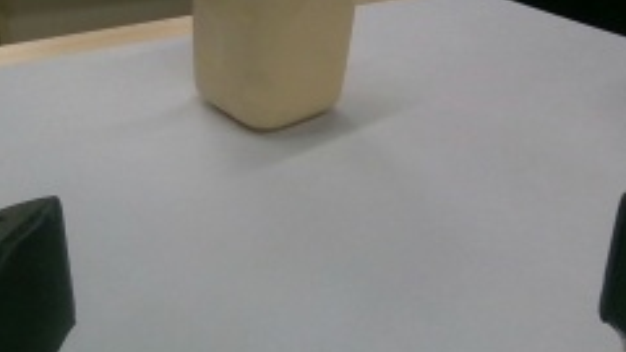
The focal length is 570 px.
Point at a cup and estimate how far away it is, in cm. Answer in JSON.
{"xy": [275, 24], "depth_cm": 31.5}
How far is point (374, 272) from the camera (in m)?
0.26
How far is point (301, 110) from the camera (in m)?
0.36
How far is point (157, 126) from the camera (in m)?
0.36
